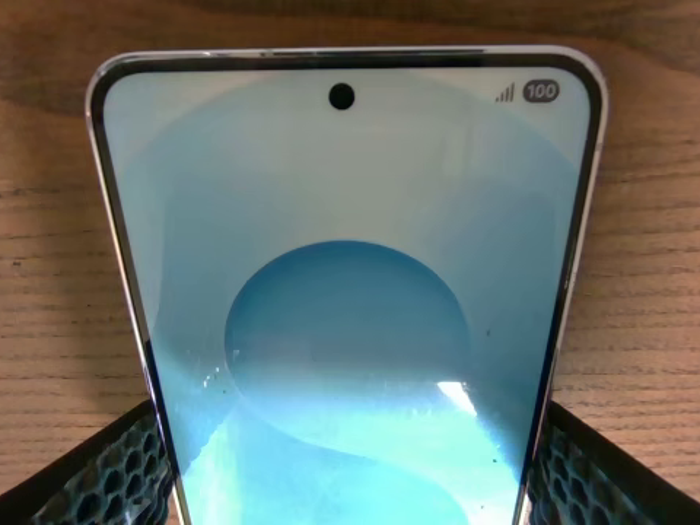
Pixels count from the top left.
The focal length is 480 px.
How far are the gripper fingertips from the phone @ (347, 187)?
About 5.2 cm straight-line.
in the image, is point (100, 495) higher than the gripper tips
No.
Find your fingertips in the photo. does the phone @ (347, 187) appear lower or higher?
The phone @ (347, 187) is higher in the photo.
